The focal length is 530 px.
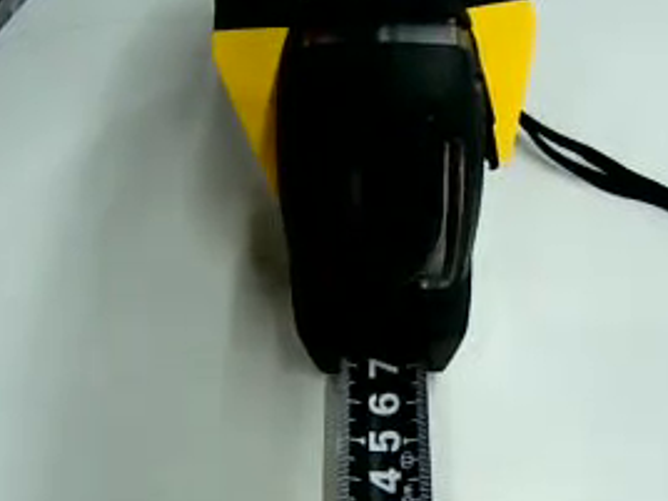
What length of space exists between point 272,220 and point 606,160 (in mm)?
128

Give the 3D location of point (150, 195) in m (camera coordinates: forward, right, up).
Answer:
(0.189, -0.069, 0.022)

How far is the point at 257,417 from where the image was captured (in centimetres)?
13.9

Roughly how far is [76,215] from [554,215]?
0.583 ft

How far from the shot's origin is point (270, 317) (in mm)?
157

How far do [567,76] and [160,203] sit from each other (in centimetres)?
19.1

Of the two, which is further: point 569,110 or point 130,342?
point 569,110

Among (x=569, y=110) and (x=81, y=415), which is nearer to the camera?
(x=81, y=415)

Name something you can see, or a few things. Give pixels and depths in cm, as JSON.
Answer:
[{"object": "black tape measure", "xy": [380, 183], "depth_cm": 10.3}]

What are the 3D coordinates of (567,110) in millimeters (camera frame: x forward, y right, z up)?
(212, 100, 65)

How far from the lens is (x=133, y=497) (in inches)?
4.97

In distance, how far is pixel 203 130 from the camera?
20.9 centimetres

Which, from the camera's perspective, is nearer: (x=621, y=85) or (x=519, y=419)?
(x=519, y=419)

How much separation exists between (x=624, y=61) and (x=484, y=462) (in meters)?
0.228

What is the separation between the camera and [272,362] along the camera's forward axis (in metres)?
0.148

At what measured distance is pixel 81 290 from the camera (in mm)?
167

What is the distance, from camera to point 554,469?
12.5cm

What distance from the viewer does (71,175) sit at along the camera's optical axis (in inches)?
7.88
